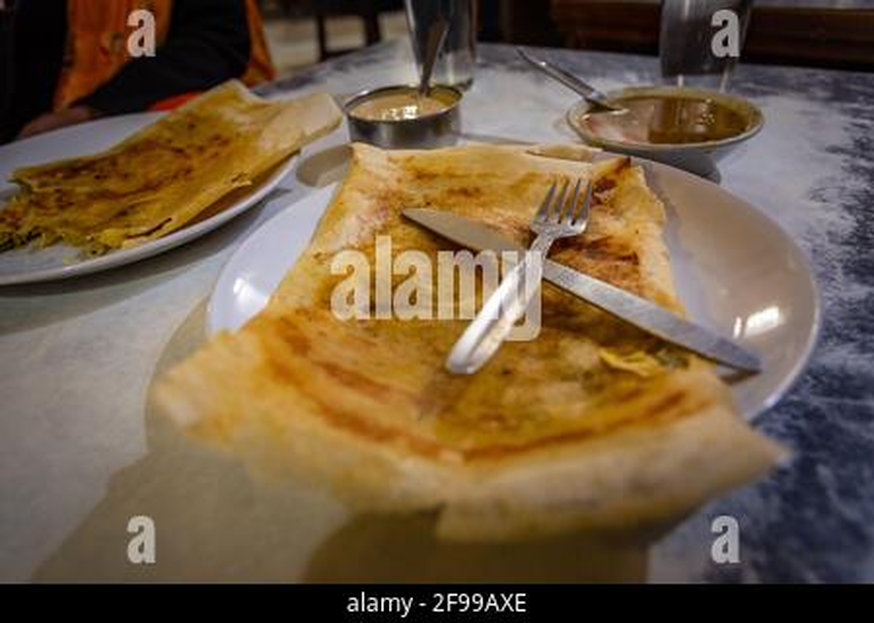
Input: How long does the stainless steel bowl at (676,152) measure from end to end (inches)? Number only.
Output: 4.6
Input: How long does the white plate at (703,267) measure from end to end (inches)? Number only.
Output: 10.8
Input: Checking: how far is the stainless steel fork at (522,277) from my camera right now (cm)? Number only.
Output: 39.3
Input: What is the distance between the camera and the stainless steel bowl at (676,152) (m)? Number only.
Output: 0.512
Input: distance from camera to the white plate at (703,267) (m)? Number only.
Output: 0.410
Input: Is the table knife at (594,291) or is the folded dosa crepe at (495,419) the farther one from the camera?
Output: table knife
